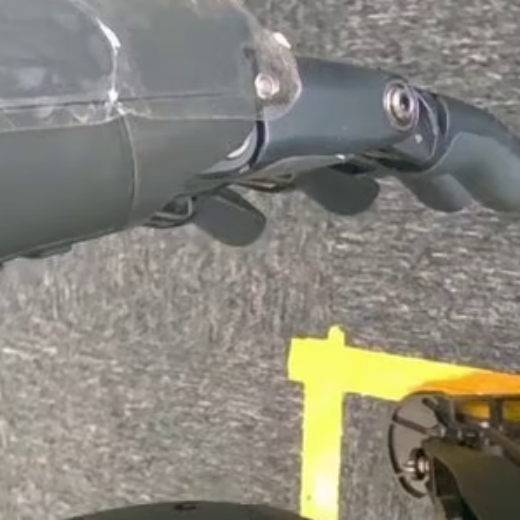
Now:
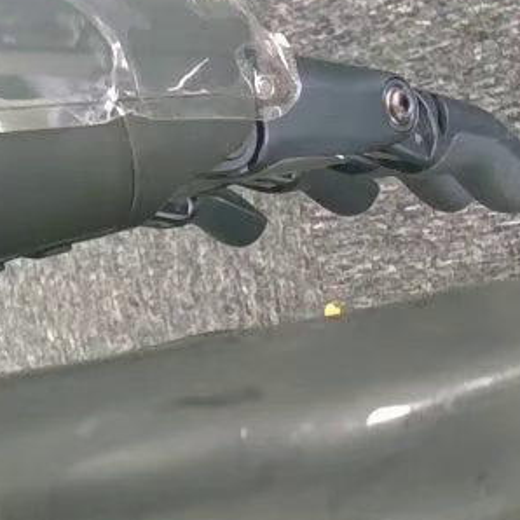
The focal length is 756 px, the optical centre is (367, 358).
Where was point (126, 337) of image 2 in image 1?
[124, 304]
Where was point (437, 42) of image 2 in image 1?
[503, 99]
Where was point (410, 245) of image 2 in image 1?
[429, 290]
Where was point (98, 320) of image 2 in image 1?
[99, 279]
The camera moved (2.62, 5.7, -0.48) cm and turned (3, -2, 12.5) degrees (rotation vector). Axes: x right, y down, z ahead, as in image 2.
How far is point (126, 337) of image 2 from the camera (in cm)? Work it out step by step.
In image 1: (124, 304)
Lens distortion: small
With the camera's turn undone = (124, 304) rotated by (-3, 2, -12.5) degrees = (151, 394)
Parallax in y = 394 - 337 = 57 px
Pixels from centre = 394 - 358 = 36 px
Depth = (focal length × move down - pixels from centre × move ahead) / parallax = (756 × 5.7 - 36 × (-0.48)) / 57 = (4309.2 - (-17.28)) / 57 = 4326.48 / 57 = 75.9 cm
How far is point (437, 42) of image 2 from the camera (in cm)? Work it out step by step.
In image 1: (503, 99)
Lens distortion: small
With the camera's turn undone = (503, 99) rotated by (-3, 2, -12.5) degrees = (473, 115)
Parallax in y = 115 - 42 = 73 px
Pixels from centre = 115 - 358 = -243 px
Depth = (focal length × move down - pixels from centre × move ahead) / parallax = (756 × 5.7 - (-243) × (-0.48)) / 73 = (4309.2 - 116.64) / 73 = 4192.56 / 73 = 57.4 cm
